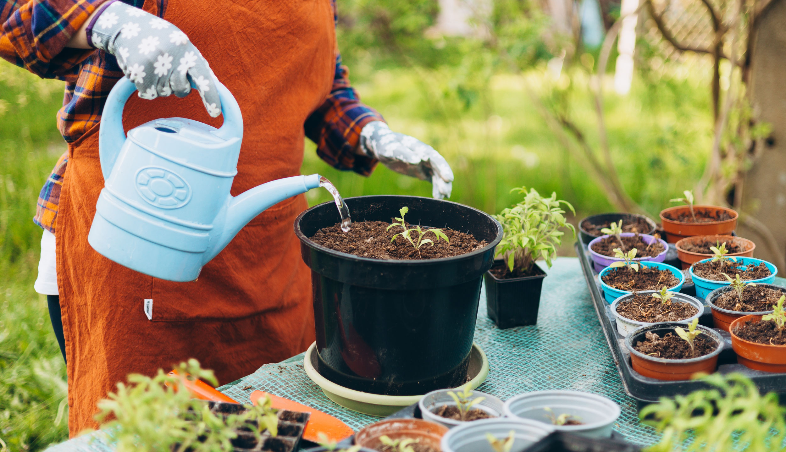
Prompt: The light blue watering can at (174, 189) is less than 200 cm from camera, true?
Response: Yes.

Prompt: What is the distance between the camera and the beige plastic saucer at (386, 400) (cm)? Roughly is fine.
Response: Around 103 cm.

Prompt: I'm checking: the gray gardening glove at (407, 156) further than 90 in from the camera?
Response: No.

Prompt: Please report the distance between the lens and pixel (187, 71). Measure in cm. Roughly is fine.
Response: Around 102 cm.

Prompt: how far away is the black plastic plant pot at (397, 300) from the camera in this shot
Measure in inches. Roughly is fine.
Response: Around 39 in.

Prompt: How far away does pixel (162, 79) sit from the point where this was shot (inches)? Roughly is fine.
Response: Around 40 in.

